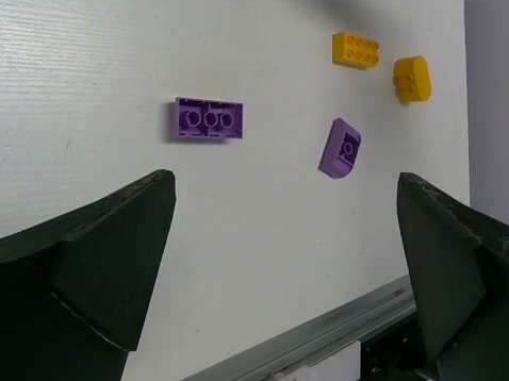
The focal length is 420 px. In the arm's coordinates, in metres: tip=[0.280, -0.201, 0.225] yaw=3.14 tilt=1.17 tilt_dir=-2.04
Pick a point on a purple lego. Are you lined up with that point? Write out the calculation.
Purple lego: pixel (339, 161)
Going straight down, the gripper lands at: (76, 173)
Error right in the image ≈ 0.266 m
Error up in the image ≈ 0.011 m
Image right, in the arm's axes = (cos(yaw), sin(yaw)) = (cos(3.14), sin(3.14)) = (-1.000, 0.002)
Image up, in the arm's axes = (-sin(yaw), cos(yaw)) = (-0.002, -1.000)
Move = error right · image right + error up · image up = 0.266 · (-1.000, 0.002) + 0.011 · (-0.002, -1.000) = (-0.266, -0.010) m
Goal = tip + move = (0.280, -0.201) + (-0.266, -0.010) = (0.014, -0.211) m
Length of the move = √((-0.266)² + (-0.010)²) = 0.266 m
Lined up (within 0.02 m)? 0.266 ≥ 0.02, so no
